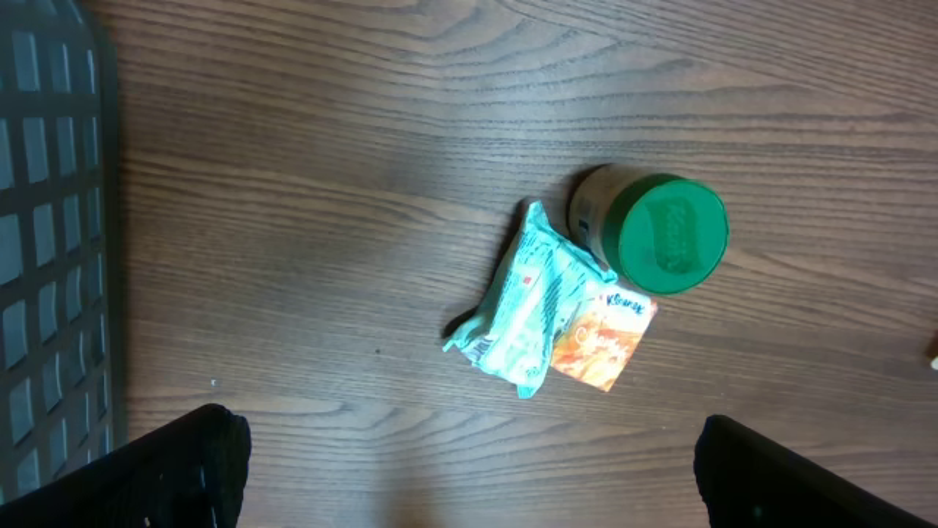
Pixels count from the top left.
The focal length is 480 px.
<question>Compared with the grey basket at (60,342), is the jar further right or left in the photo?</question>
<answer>right</answer>
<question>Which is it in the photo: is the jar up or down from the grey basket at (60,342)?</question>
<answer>up</answer>
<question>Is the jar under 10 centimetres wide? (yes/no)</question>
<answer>yes</answer>
